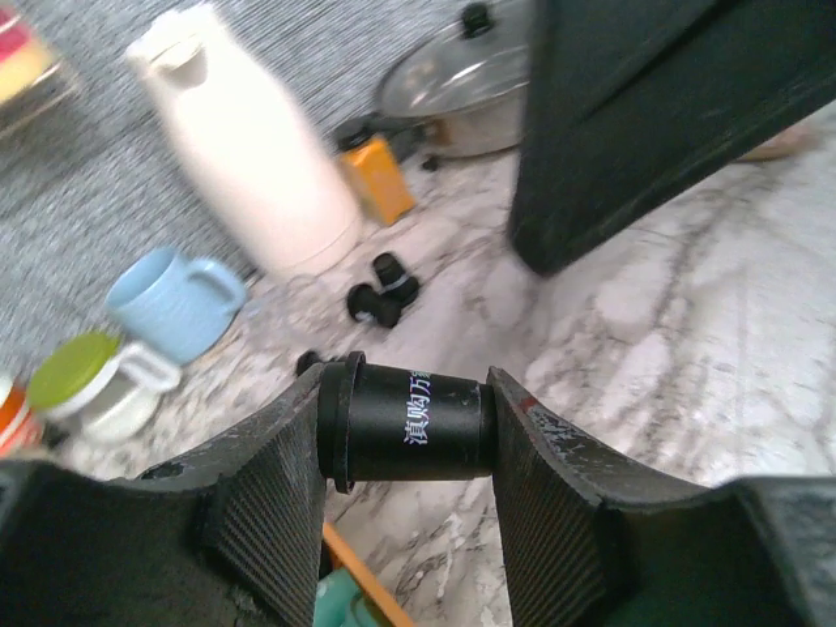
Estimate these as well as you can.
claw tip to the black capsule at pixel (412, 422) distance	3.0 cm.
